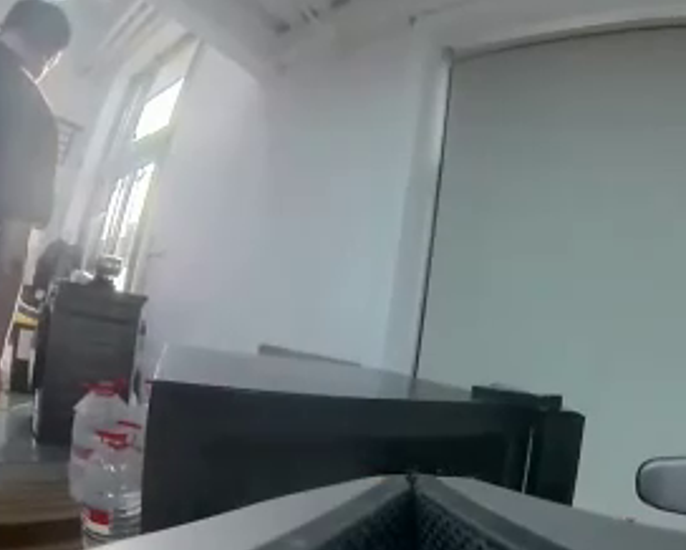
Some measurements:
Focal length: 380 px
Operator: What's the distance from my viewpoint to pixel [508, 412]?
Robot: 40.2 centimeters
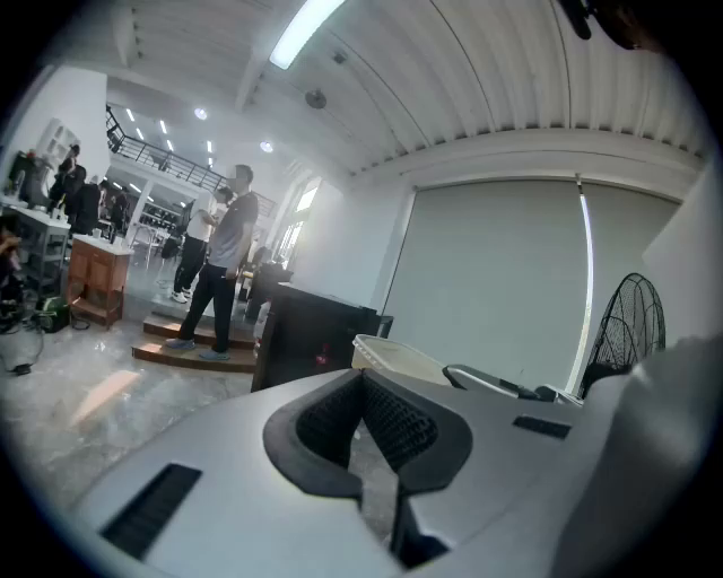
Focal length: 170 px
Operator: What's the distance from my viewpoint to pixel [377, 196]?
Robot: 232.5 centimeters
